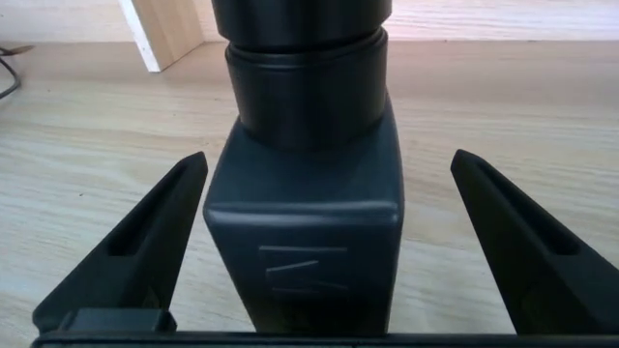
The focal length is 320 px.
From where this photo was taken, how far away is point (x=157, y=229), in centimetres? Leave out the unit.
8.4
For my depth test, please say which of point (x=137, y=50) and point (x=17, y=253) is the farther object.
point (x=137, y=50)
how far apart point (x=531, y=128) and point (x=199, y=132)
Use centimetres. Leave out the unit.
24.3
I'd like the distance from the camera to point (x=488, y=192). Use centimetres. Leave out the unit.
9.9
If I'm looking through this camera, how far away is point (x=461, y=324), in centimetres? Leave out the unit.
13.2
As seen in the photo, which lies farther from the camera: point (x=531, y=128) or point (x=199, y=132)?
point (x=199, y=132)
I want to know how far point (x=488, y=192) is from point (x=461, y=324). Use centimetres. Leave out the unit.
6.6
need distance point (x=137, y=50) to point (x=17, y=253)
Use centimetres. Leave out the unit.
33.7
